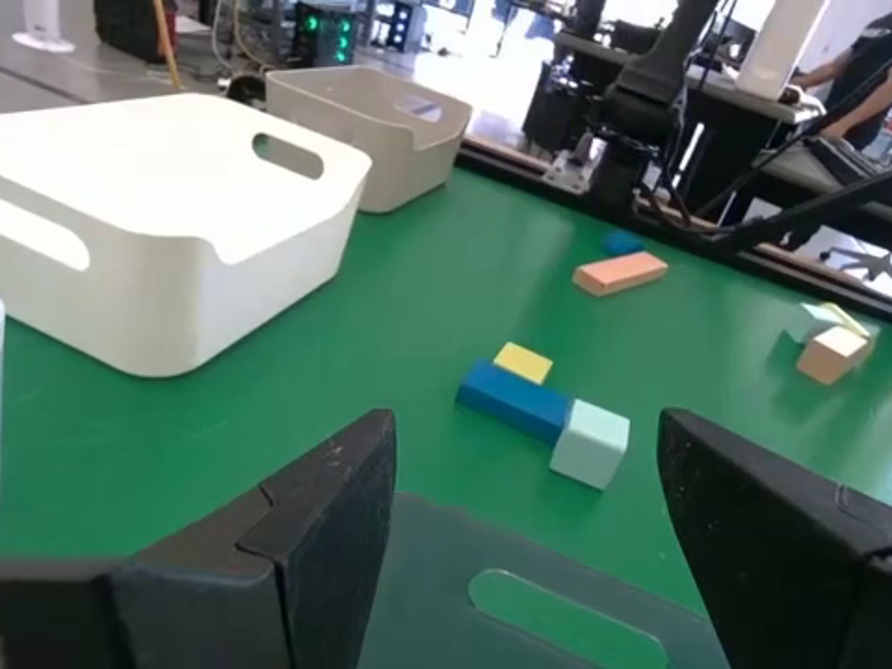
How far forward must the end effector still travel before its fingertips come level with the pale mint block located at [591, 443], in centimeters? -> Depth-wise, along the approach, the pale mint block located at [591, 443] lies in front of the fingers by 16.6cm.
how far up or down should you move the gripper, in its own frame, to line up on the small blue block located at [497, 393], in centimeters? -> The gripper's vertical error to the small blue block located at [497, 393], expressed in its own frame, is 8.5cm down.
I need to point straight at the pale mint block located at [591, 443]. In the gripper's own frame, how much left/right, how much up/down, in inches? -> To line the gripper up with the pale mint block located at [591, 443] in its own frame, it should move 1.9in right and 3.7in down.
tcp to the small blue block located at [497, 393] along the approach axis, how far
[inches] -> The approach depth from the fingertips to the small blue block located at [497, 393] is about 8.0in.
